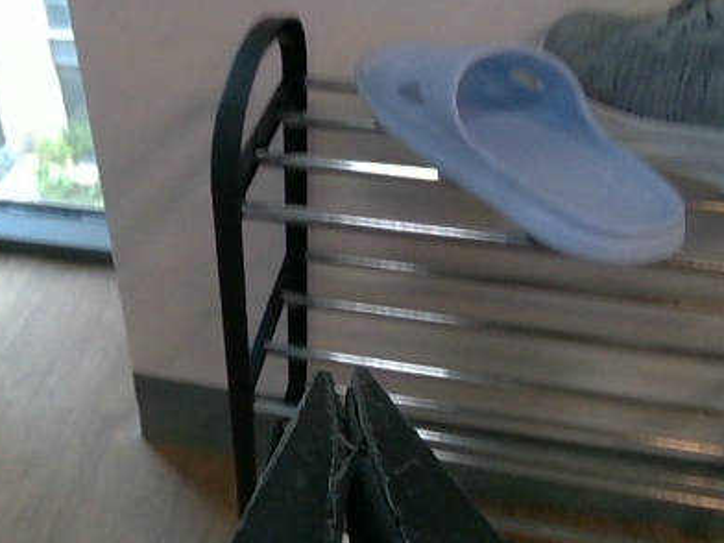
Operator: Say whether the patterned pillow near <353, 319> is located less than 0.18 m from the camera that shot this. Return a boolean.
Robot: Not in frame.
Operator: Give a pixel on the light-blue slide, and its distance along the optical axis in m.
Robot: <532, 152>, 0.417 m
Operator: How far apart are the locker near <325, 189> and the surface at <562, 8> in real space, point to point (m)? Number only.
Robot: No locker in this image.
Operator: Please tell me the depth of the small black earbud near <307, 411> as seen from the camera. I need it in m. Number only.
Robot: Not in this picture.
